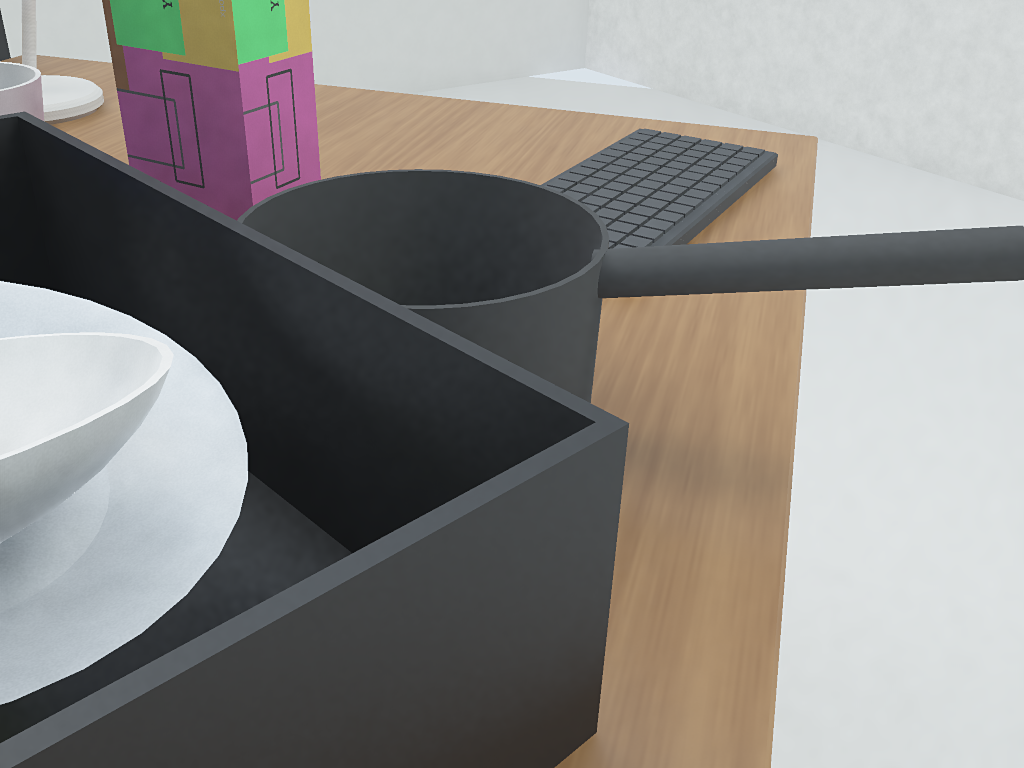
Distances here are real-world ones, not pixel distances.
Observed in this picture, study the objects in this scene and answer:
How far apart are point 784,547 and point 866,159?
3.776 metres

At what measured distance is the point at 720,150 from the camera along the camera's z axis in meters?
0.841

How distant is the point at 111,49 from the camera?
1.871 feet

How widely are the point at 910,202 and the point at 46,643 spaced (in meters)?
3.566

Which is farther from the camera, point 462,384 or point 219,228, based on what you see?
point 219,228

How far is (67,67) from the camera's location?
1098 mm

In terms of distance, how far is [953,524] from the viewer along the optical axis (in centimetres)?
185.9

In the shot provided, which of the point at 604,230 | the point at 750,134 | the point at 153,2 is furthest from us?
the point at 750,134

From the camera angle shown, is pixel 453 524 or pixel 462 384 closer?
pixel 453 524

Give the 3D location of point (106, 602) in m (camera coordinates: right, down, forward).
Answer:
(-0.116, 0.062, 0.284)

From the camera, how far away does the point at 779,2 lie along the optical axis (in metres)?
4.042

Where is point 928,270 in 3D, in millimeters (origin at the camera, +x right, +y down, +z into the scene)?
(166, -45, 396)

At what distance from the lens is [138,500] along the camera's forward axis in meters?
0.326

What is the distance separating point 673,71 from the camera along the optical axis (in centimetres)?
460.1

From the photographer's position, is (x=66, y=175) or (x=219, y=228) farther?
(x=66, y=175)

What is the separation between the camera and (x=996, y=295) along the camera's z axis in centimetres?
277.2

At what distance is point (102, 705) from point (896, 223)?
133.52 inches

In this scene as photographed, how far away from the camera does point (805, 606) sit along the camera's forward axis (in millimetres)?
1653

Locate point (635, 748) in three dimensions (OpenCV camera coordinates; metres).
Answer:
(0.040, 0.118, 0.322)

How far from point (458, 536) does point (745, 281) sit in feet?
0.755

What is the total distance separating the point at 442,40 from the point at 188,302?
4347 millimetres

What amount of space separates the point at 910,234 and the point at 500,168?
0.482 m

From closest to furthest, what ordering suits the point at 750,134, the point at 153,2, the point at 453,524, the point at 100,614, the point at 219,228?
the point at 453,524
the point at 100,614
the point at 219,228
the point at 153,2
the point at 750,134
